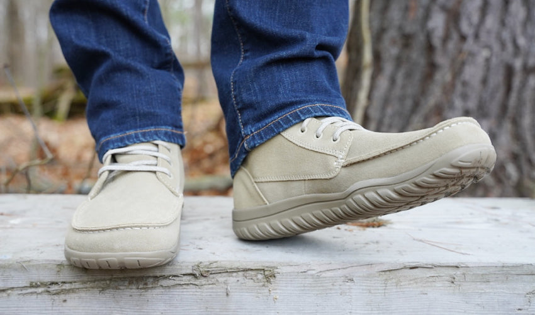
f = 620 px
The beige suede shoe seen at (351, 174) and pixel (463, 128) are 0.124 m apart.
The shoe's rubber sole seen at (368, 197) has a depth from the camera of 0.641 m.
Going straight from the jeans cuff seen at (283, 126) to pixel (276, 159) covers 0.039 m.
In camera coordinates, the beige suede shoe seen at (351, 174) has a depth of 0.664 m.
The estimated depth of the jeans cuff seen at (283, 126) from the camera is 0.720 m.
